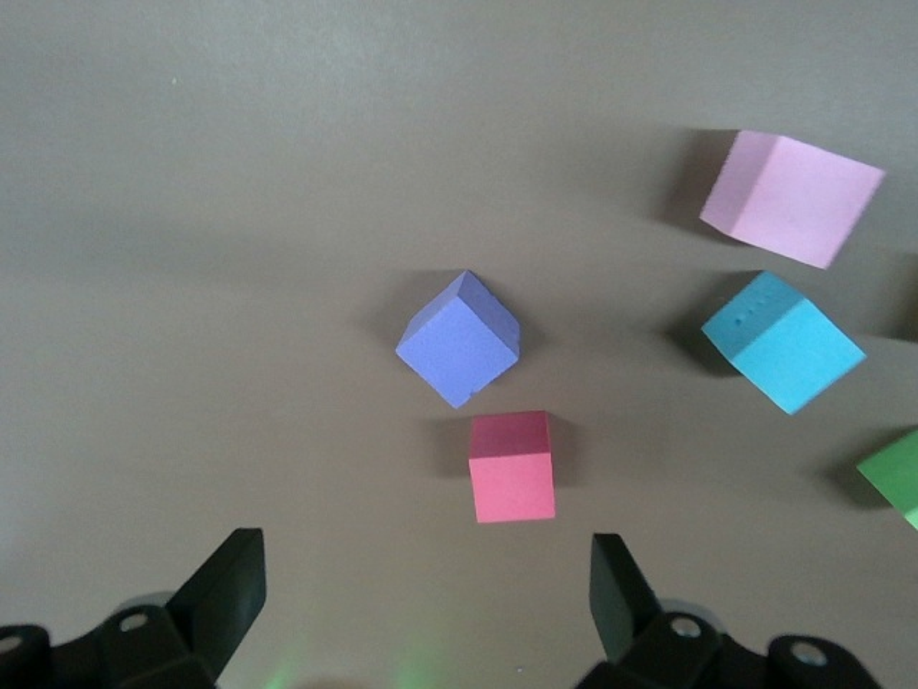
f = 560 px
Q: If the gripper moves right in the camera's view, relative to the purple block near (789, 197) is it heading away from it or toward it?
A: toward it
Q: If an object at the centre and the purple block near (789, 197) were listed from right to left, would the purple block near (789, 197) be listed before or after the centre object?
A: before
